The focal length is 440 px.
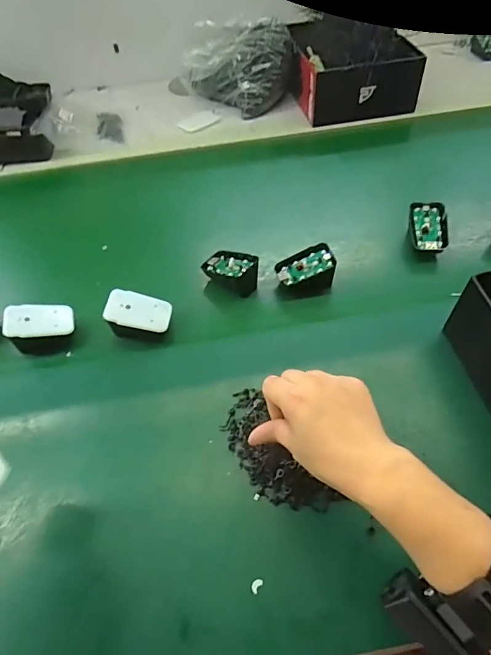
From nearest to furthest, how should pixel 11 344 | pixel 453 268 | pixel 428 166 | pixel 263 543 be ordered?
pixel 263 543 → pixel 11 344 → pixel 453 268 → pixel 428 166

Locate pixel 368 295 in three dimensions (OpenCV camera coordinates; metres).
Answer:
(0.147, -0.039, 0.531)

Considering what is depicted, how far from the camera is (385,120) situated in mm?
738

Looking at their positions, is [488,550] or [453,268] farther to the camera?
[453,268]

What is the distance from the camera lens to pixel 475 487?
38.7cm

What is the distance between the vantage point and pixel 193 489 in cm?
39.4

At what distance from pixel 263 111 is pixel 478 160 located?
1.171 feet

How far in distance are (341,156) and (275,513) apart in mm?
580

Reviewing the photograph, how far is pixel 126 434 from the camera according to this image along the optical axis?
1.389 feet

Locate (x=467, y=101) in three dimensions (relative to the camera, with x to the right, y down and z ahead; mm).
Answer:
(369, -376, 735)

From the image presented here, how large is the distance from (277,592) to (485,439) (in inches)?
9.18

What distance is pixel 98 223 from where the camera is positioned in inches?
27.85

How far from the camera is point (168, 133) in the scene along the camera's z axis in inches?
29.03

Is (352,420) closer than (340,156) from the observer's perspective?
Yes

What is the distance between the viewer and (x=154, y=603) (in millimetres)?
348

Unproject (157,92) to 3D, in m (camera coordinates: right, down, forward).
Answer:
(-0.166, -0.444, 0.834)

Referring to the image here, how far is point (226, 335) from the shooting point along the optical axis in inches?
19.74

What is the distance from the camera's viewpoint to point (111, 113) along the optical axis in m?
0.780

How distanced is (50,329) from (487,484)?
0.454 m

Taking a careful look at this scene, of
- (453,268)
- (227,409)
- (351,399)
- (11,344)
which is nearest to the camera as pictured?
(351,399)

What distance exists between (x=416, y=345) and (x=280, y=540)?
0.247m

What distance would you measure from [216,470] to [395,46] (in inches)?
25.89

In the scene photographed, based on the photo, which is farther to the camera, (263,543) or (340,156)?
(340,156)
